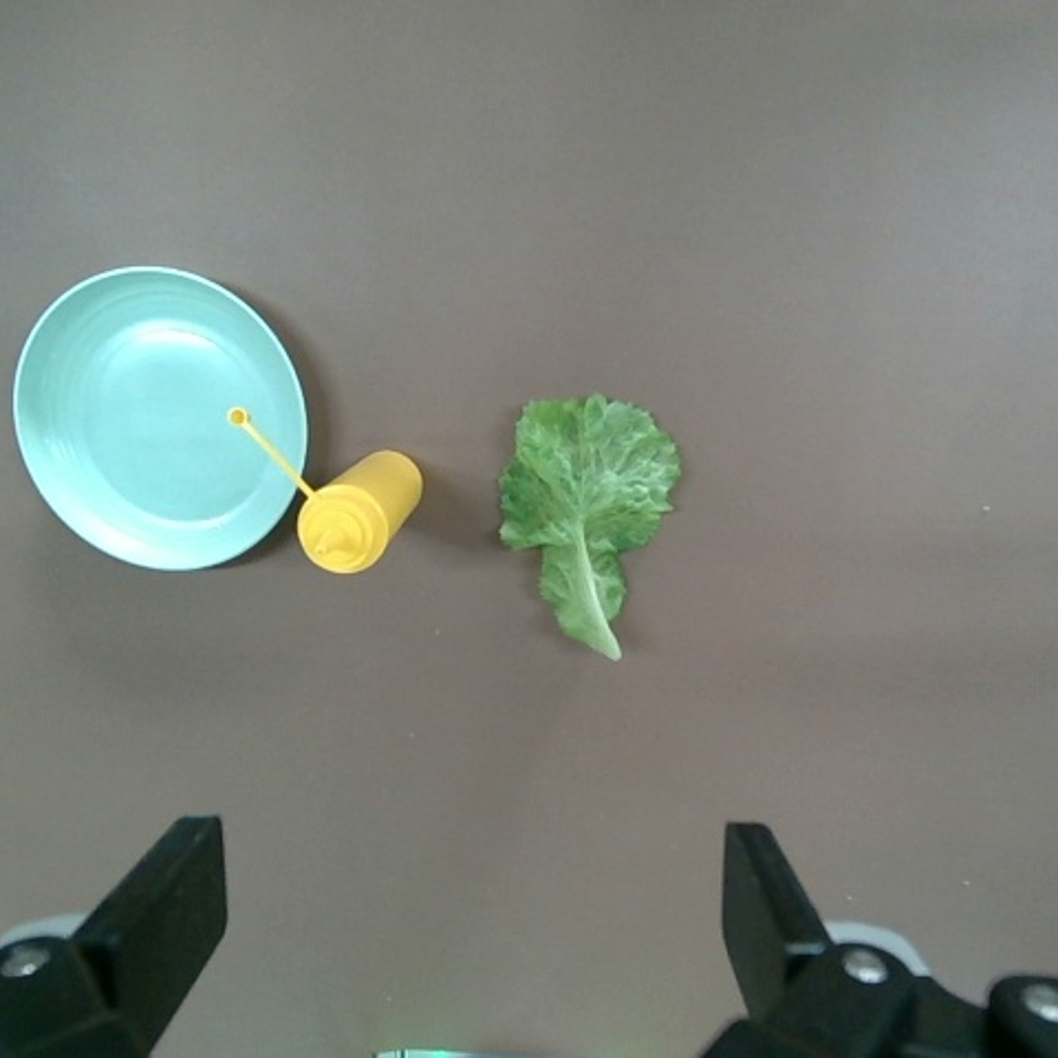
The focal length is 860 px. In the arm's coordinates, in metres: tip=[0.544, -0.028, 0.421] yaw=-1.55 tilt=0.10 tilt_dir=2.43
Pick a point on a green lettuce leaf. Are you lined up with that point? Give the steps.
Green lettuce leaf: pixel (585, 486)
Where the gripper would land: (557, 505)
Gap right in the picture ≈ 0.018 m
Gap up in the picture ≈ 0.014 m
Picture right, in the arm's axes = (cos(yaw), sin(yaw)) = (cos(-1.55), sin(-1.55)) = (0.021, -1.000)
Picture up, in the arm's axes = (-sin(yaw), cos(yaw)) = (1.000, 0.021)
Move = gap right × picture right + gap up × picture up = 0.018 × (0.021, -1.000) + 0.014 × (1.000, 0.021) = (0.014, -0.018) m
New position = tip + move = (0.544, -0.028) + (0.014, -0.018) = (0.558, -0.046) m
Length of the move = √(0.014² + (-0.018)²) = 0.023 m
Lined up (within 0.02 m)? 0.023 ≥ 0.02, so no
